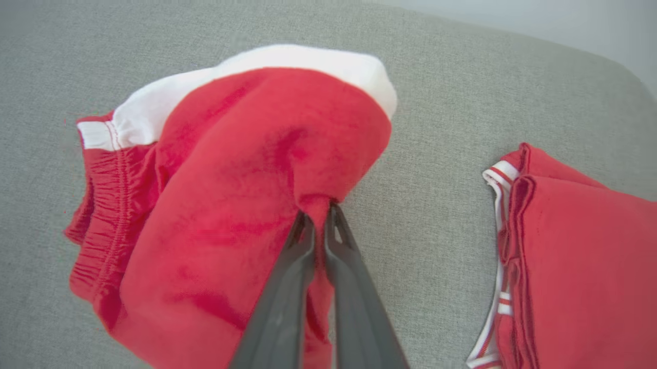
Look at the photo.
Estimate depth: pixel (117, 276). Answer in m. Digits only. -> 0.132
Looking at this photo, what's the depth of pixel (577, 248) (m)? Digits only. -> 0.166
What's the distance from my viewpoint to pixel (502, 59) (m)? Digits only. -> 0.256
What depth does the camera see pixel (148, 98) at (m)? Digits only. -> 0.131
